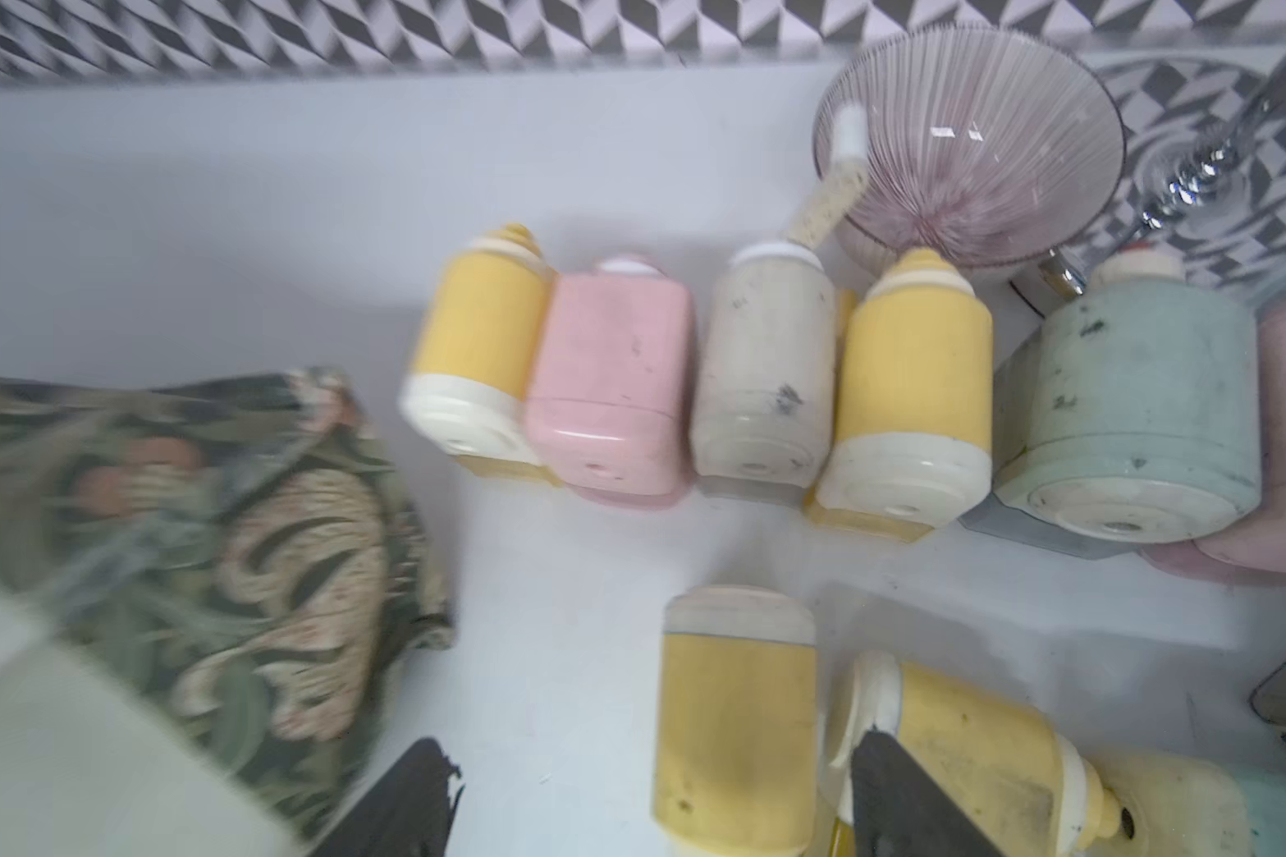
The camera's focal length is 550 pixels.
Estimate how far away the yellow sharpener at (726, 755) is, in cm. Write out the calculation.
Real size ~ 4.6 cm
Edge pixels: (656, 751), (817, 761)
Size in pixels = sqrt((817 - 656)**2 + (761 - 751)**2) = 161 px
Distance from the camera = focal length * real size / size in pixels = 550 * 4.6 / 161 = 15.7 cm
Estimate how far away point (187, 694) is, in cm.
14.3
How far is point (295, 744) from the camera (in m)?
0.17
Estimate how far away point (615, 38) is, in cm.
35.9
